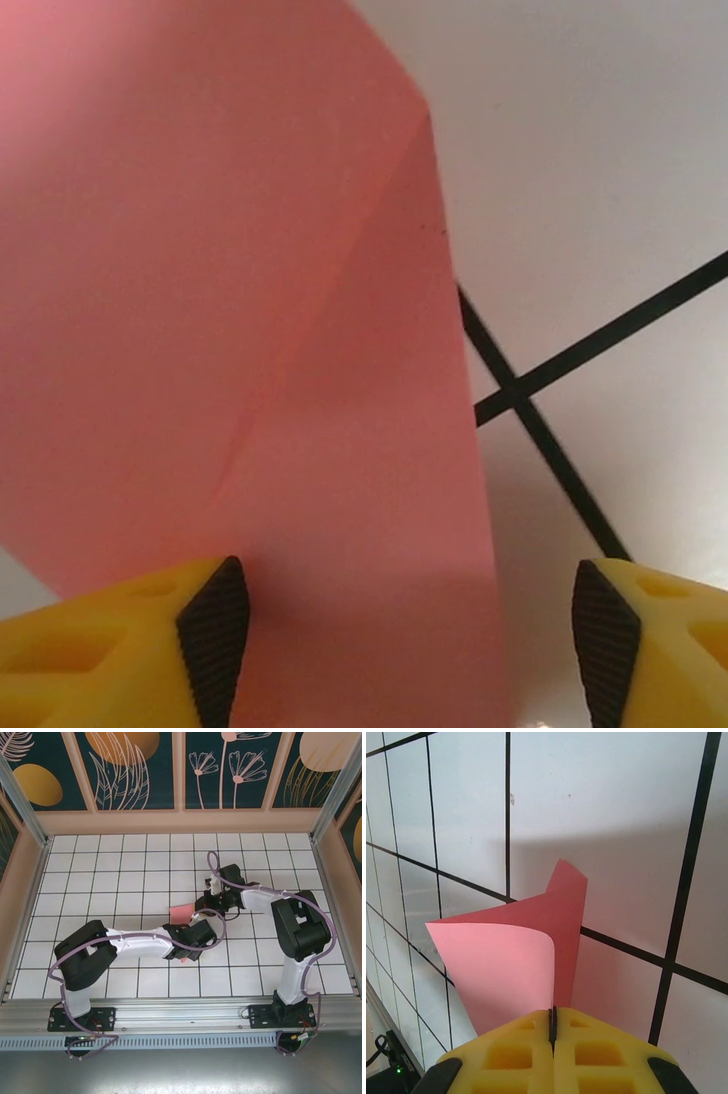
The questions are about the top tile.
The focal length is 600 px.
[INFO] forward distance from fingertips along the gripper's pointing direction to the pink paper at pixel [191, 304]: 4.4 cm
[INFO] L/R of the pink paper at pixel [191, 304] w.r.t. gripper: Left
